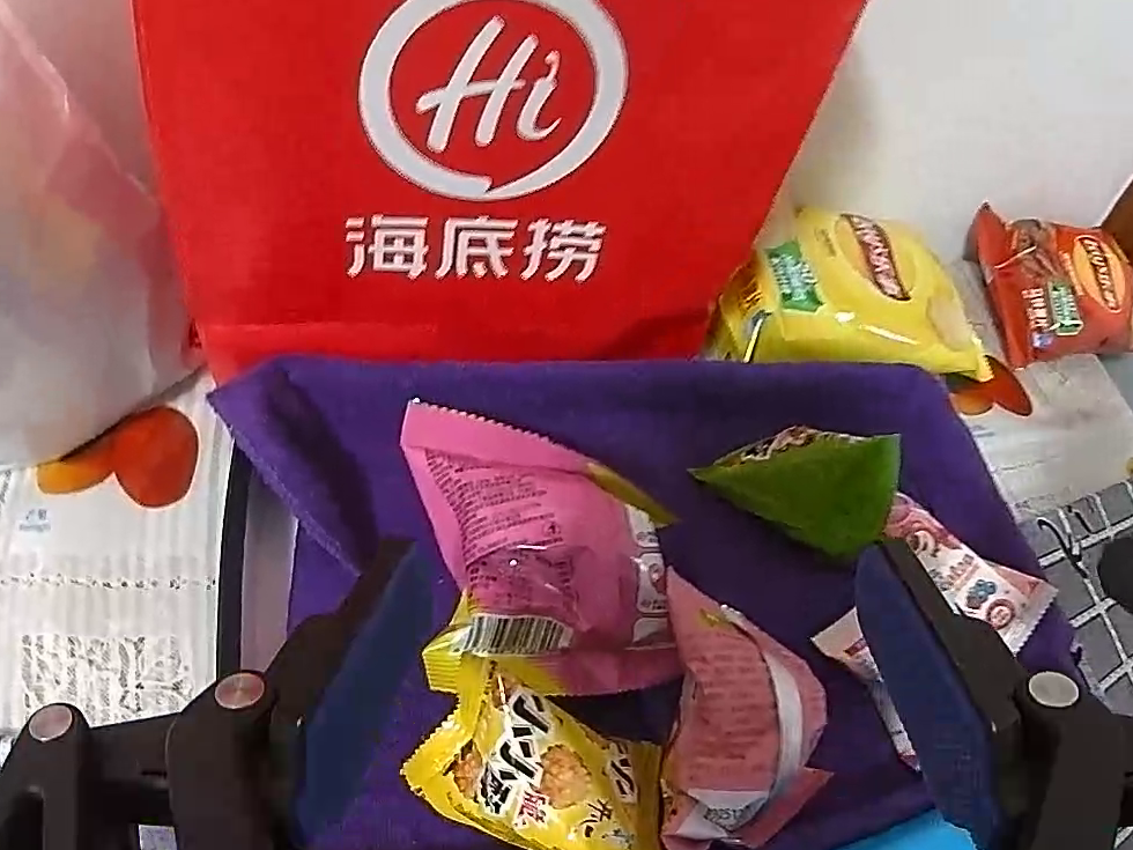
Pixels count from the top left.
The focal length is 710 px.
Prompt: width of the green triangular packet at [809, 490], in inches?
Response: About 1.9 in

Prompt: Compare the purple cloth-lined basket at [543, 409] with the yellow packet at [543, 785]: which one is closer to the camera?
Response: The yellow packet

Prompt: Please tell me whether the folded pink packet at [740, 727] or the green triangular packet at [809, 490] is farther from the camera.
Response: The green triangular packet

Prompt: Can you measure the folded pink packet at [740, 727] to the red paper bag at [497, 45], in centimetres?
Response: About 22.0 cm

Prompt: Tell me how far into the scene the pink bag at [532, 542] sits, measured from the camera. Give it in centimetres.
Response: About 21.6 cm

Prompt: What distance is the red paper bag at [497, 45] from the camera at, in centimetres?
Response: About 19.5 cm

